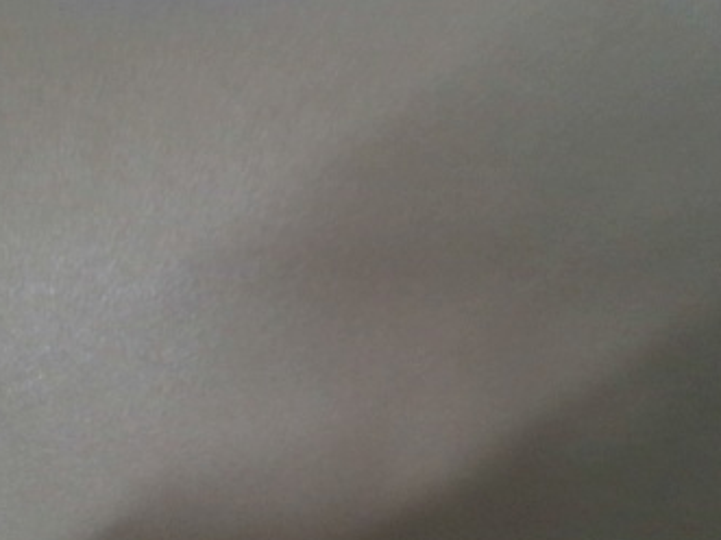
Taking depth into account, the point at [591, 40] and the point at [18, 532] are 6 inches apart.
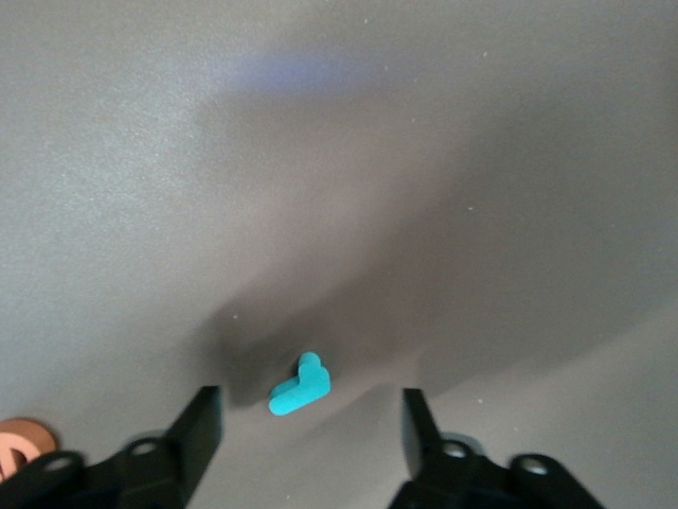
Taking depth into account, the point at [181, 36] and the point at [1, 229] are 4 inches apart.
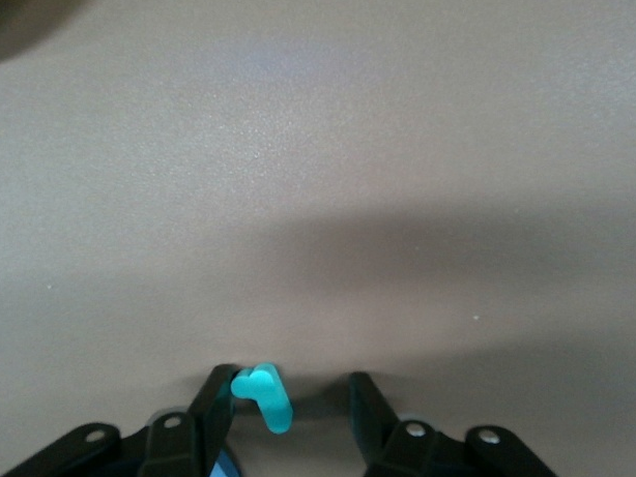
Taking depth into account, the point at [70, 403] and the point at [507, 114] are 8 inches apart.
